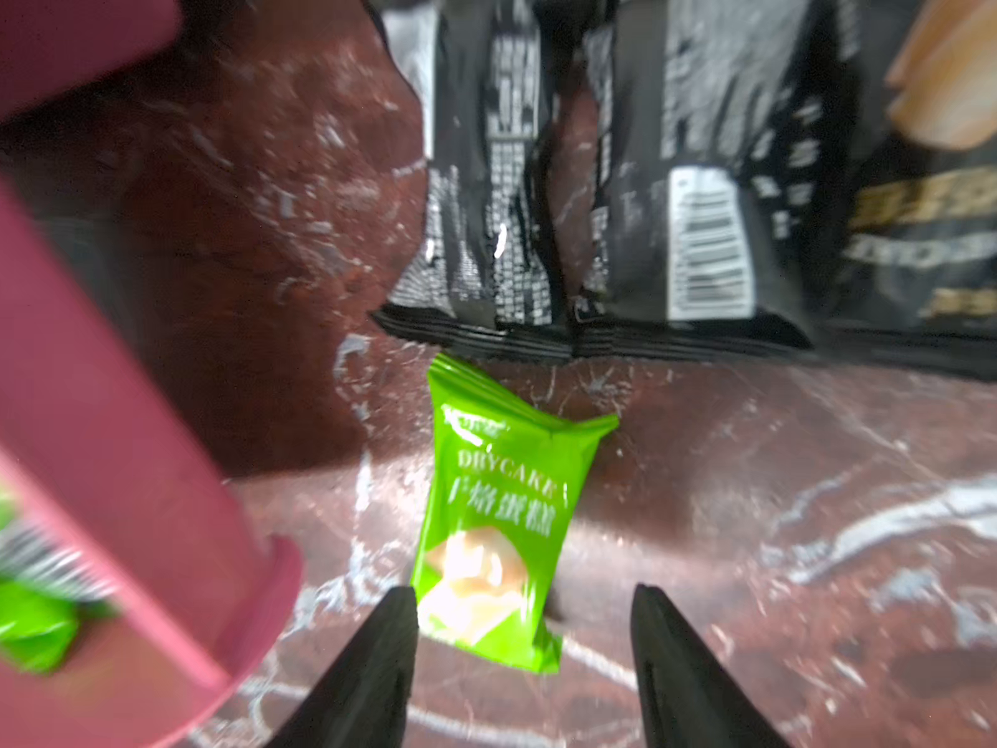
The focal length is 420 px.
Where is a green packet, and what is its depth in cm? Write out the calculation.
Pixel: (513, 455)
Opposite edges: (461, 647), (522, 400)
Span in pixels = √((522 − 461)² + (647 − 400)²) = 254 px
True span ≈ 6.7 cm
Depth = focal length × true span ÷ span in pixels = 420 × 6.7 ÷ 254 = 11.1 cm
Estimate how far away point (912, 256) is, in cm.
7.7
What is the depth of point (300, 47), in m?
0.115
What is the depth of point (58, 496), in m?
0.065
